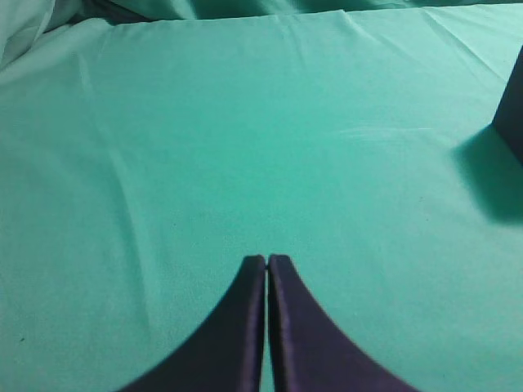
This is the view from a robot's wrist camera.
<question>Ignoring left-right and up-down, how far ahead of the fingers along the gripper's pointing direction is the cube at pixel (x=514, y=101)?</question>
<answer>Along the gripper's pointing direction, the cube at pixel (x=514, y=101) lies ahead of the fingertips by 249 millimetres.</answer>
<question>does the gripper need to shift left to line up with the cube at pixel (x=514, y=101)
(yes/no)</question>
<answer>No.</answer>
